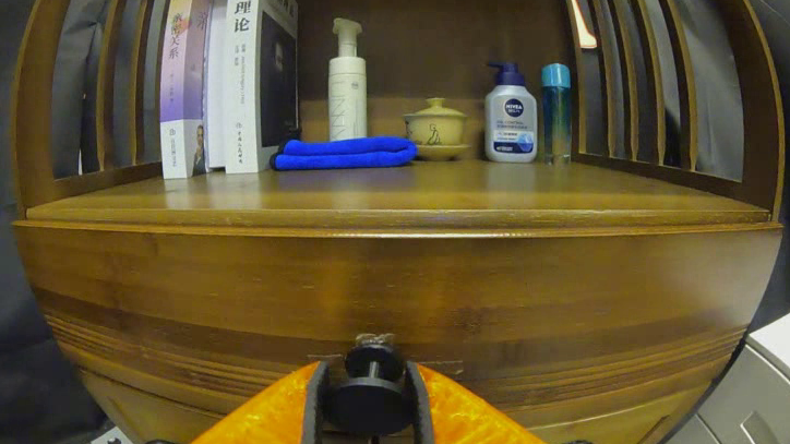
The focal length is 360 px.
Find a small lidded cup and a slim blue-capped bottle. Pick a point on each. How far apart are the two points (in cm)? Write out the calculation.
Small lidded cup: at (438, 129), depth ≈ 38.7 cm
Slim blue-capped bottle: at (555, 111), depth ≈ 37.5 cm
Offset in the image plane ≈ 15.2 cm
Depth offset = 38.7 − 37.5 = 1.2 cm
Straight-line distance = √(offset in the image plane² + depth offset²) = √(15.2² + 1.2²) = 15.2 cm
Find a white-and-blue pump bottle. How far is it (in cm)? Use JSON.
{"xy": [512, 116], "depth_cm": 37.8}
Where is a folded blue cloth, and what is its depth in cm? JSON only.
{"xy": [345, 153], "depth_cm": 33.4}
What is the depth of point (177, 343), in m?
0.167
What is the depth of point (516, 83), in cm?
37.1
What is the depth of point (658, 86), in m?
0.234
